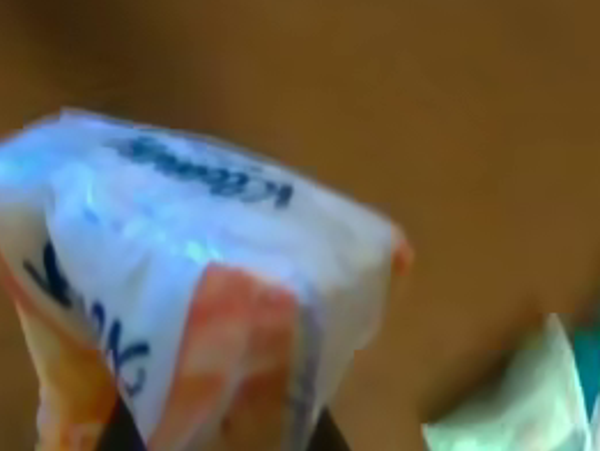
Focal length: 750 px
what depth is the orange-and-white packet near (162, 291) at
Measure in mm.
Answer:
About 75mm from the camera.
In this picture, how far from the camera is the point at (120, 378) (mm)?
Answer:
The point at (120, 378) sits about 75mm away.
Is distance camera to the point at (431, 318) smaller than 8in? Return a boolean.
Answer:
False
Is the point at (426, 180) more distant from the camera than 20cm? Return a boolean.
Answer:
True
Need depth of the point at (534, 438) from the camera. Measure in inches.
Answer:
It's about 18.9in away.
